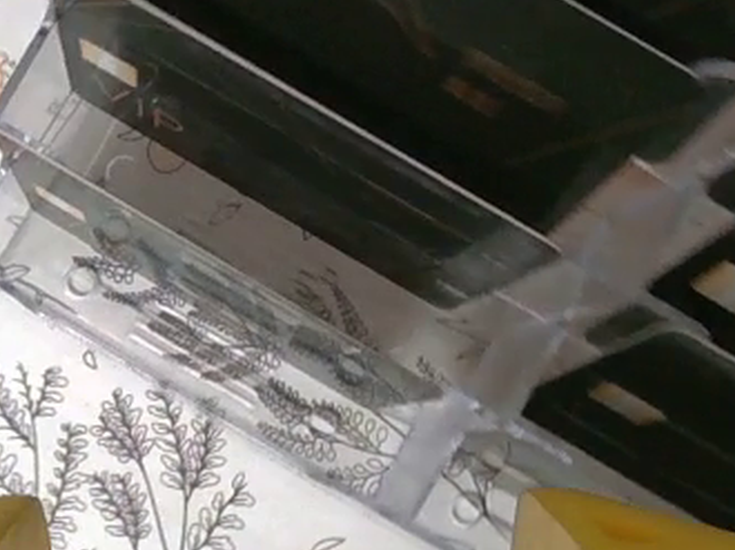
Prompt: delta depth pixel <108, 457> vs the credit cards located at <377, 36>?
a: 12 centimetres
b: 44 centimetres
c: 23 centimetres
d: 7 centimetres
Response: d

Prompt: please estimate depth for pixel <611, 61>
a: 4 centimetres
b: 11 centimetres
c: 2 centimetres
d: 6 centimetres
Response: b

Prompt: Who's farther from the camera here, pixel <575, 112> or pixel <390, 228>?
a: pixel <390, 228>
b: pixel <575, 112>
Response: a

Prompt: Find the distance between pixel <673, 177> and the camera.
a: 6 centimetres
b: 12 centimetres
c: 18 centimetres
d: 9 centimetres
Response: b

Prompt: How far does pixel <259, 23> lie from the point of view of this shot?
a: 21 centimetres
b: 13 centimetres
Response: b

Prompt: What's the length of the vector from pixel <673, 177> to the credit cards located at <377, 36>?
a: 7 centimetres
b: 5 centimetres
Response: b

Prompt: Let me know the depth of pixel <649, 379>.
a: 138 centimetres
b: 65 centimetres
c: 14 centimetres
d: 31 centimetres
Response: c

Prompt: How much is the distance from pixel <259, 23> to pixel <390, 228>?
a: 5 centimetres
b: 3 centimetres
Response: a

